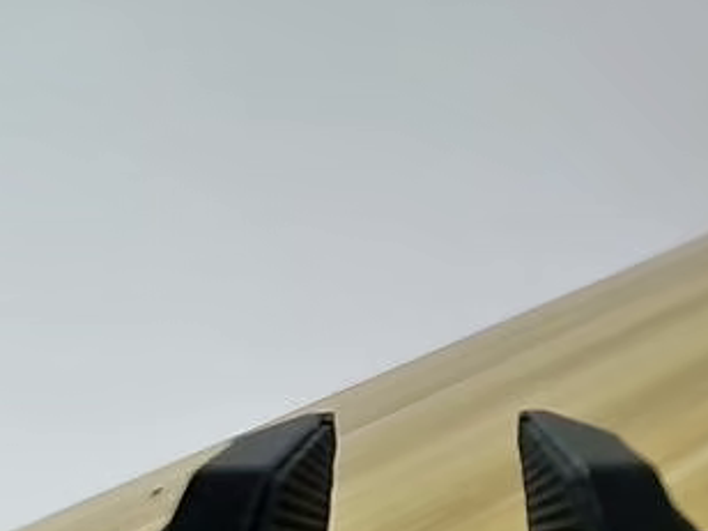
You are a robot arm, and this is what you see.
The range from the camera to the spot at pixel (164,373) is 60.4 centimetres.
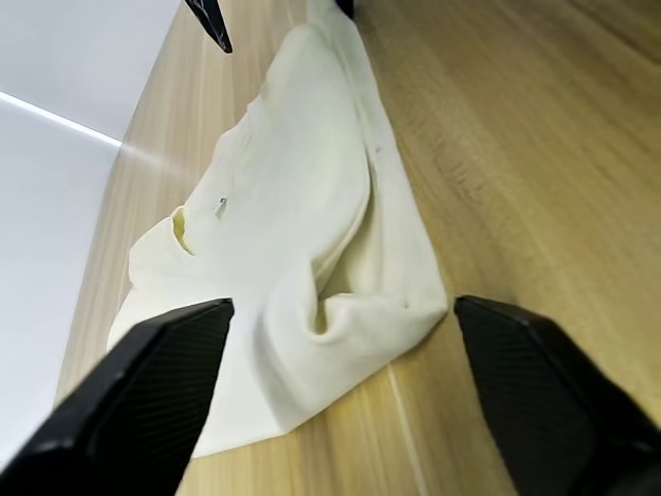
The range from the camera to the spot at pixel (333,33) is 18.7 centimetres.
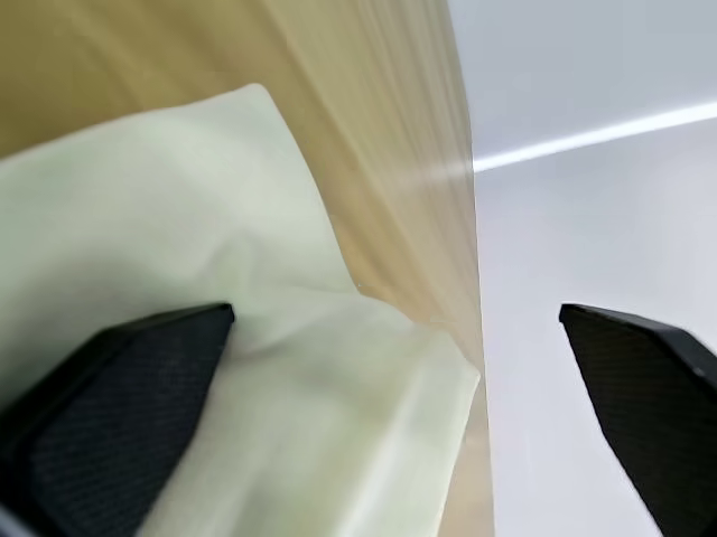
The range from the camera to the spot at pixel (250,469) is 10.4 centimetres.
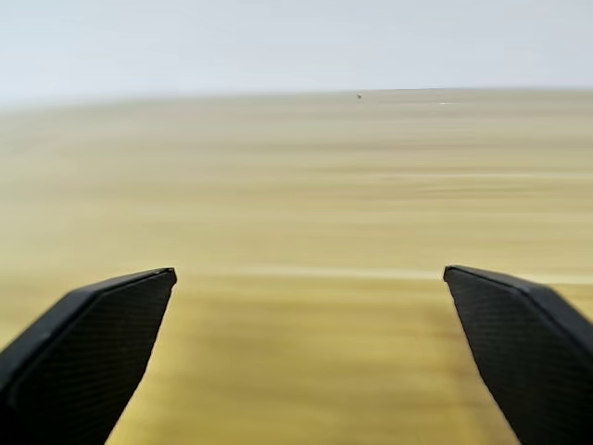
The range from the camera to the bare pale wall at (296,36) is 46.4 centimetres.
